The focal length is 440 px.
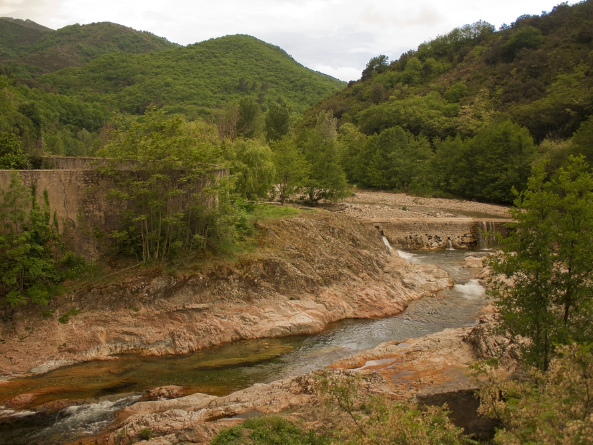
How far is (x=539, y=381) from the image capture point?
25.3ft

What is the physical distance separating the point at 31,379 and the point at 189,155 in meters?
8.90

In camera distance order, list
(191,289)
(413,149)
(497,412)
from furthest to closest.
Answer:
1. (413,149)
2. (191,289)
3. (497,412)

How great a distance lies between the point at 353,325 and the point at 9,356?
1126cm

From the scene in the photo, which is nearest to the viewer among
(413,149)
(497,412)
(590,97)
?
(497,412)

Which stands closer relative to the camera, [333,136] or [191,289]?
[191,289]

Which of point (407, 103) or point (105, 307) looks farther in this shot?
point (407, 103)

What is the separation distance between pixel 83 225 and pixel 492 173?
3836 centimetres

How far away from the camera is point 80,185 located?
1622 cm

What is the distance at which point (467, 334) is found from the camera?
1399cm

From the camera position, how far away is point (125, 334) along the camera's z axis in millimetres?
14428

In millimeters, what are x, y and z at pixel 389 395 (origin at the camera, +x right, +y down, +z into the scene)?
(2203, 4116, 10487)

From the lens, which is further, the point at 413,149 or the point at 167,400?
the point at 413,149

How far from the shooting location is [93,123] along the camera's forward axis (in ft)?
239

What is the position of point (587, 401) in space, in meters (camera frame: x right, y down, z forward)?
(3.71, 2.28, 5.58)

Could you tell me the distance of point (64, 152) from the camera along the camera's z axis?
5375cm

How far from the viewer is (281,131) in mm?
52695

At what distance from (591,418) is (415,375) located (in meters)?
7.51

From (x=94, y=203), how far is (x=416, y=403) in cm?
1328

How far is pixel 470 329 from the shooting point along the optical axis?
14.8 m

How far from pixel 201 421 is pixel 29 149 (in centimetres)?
1463

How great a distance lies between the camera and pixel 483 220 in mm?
32698

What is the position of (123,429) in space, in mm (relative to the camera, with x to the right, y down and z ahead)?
(-3714, 4445, 9567)
